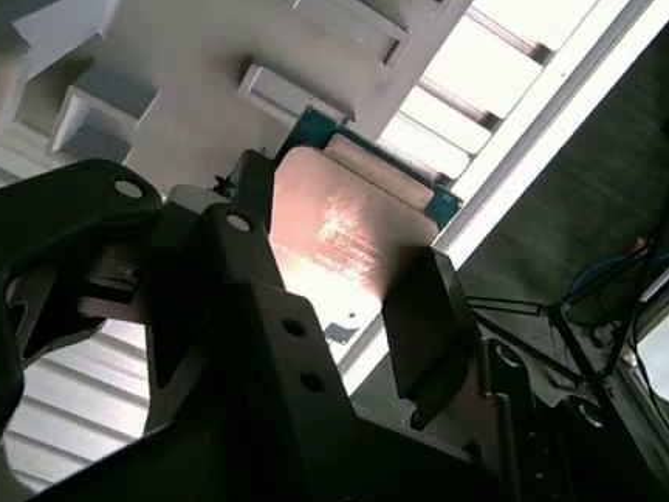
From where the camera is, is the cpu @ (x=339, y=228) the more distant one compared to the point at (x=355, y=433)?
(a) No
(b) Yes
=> (b) Yes
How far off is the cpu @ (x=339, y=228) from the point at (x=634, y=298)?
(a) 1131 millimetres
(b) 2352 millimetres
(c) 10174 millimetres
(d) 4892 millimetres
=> (a) 1131 millimetres
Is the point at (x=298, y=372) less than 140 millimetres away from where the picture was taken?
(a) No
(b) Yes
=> (b) Yes
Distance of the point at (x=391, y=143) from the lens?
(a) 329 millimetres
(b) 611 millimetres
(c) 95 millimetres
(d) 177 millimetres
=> (a) 329 millimetres
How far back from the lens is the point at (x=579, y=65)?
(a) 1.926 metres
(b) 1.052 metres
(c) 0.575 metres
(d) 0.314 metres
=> (d) 0.314 metres
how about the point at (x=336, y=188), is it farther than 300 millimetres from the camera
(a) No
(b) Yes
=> (a) No
